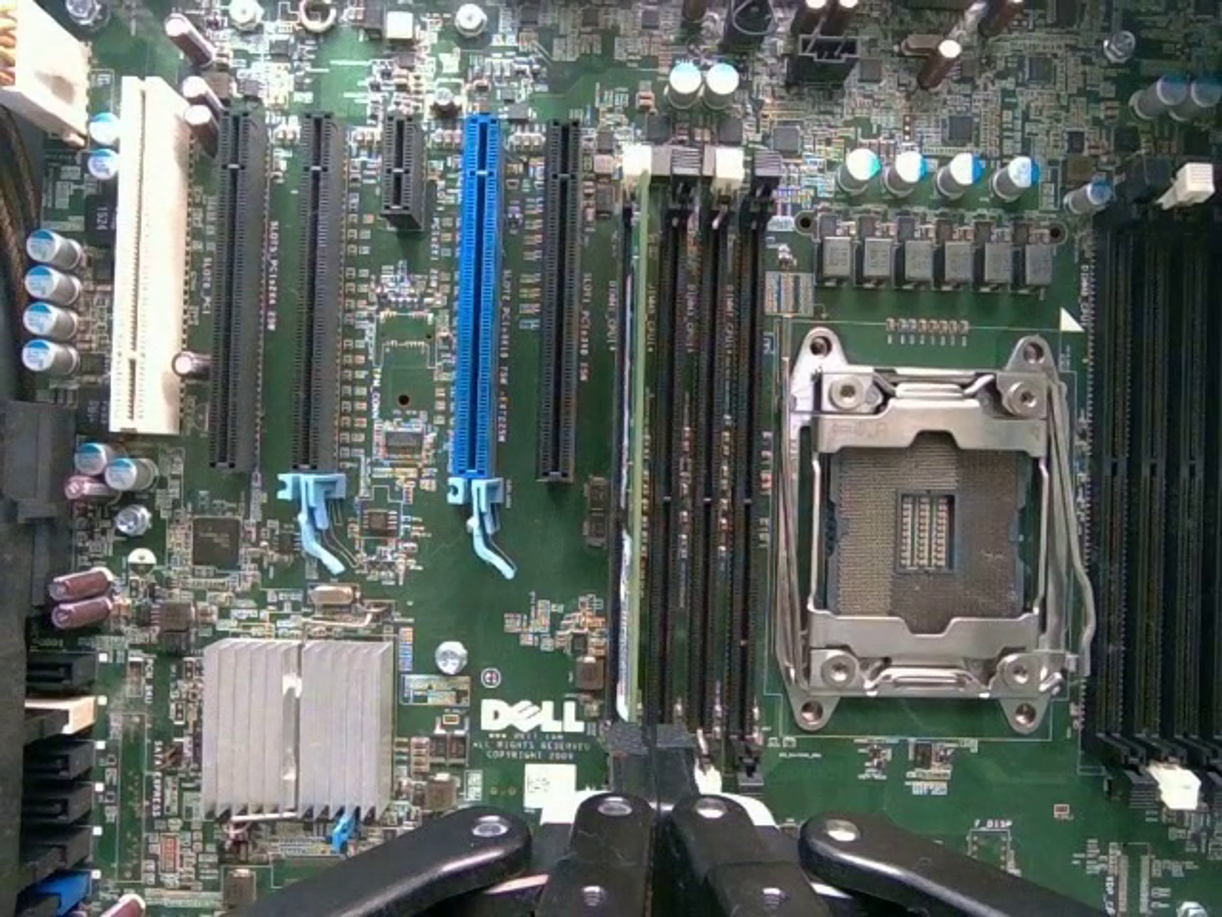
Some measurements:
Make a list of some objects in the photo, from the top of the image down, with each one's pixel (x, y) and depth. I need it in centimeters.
- green computer motherboard: [505, 327]; 19.3 cm
- silver metal heatsink: [348, 694]; 18.2 cm
- silver metal heatsink: [251, 713]; 18.2 cm

